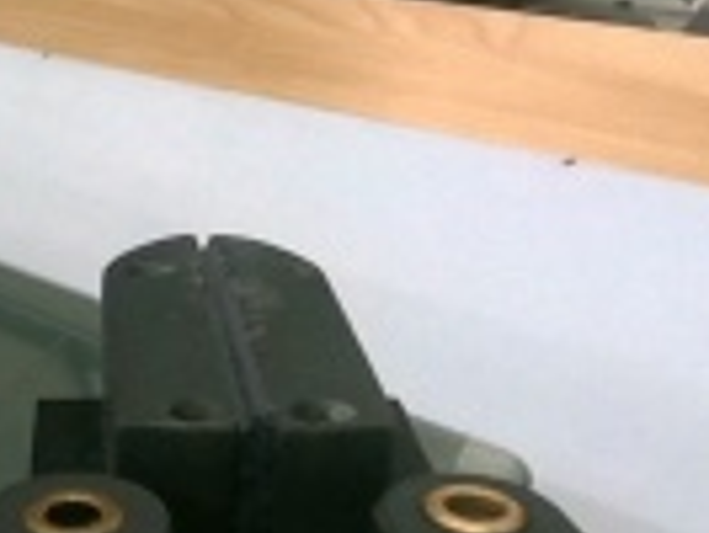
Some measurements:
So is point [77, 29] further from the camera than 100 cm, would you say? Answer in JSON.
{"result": false}

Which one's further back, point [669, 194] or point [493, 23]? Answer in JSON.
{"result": "point [493, 23]"}

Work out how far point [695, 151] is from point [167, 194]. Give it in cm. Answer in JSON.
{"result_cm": 15.1}

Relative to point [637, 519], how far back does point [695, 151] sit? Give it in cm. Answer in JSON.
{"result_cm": 12.5}

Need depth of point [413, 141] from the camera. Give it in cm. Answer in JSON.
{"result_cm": 34.5}

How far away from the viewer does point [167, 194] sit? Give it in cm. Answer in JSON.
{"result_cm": 34.1}

